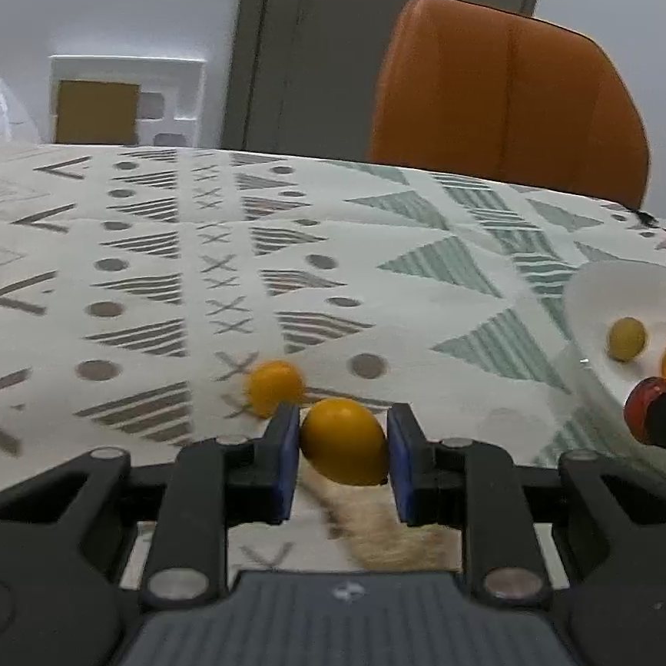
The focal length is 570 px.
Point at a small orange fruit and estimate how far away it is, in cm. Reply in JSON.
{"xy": [273, 383], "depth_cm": 23.0}
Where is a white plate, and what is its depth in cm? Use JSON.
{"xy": [605, 289], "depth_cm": 33.4}
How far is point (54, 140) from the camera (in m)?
1.462
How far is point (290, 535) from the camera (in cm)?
19.3
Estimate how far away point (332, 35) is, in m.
1.553
